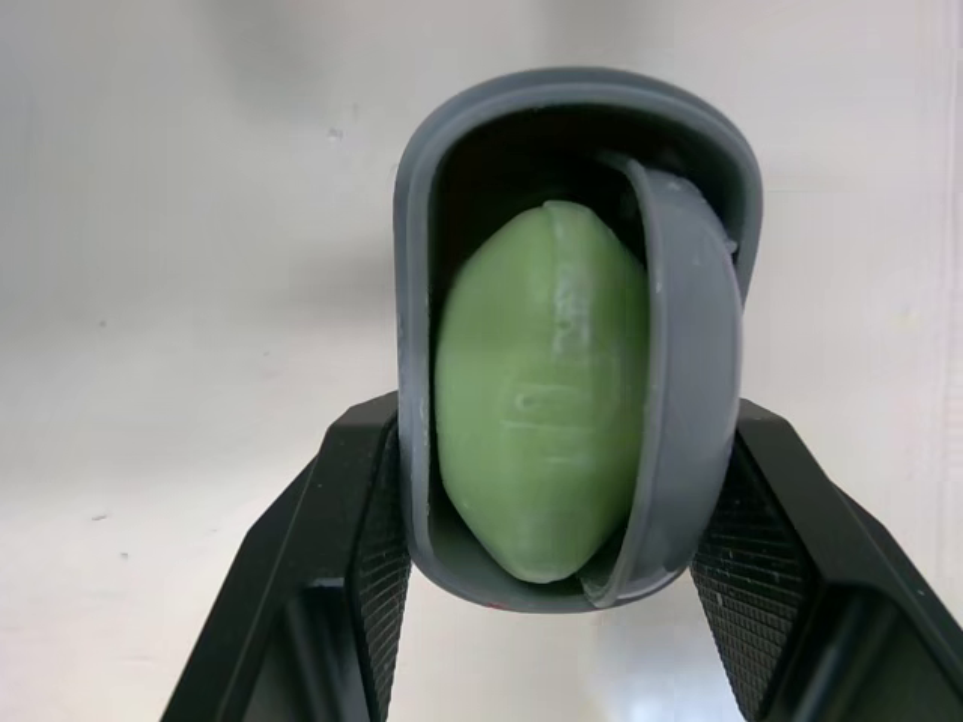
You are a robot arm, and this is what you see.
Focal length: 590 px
For the grey lid at (599,139), the width is 3.8 cm.
The overall length of the grey lid at (599,139) works out to 6.4 cm.
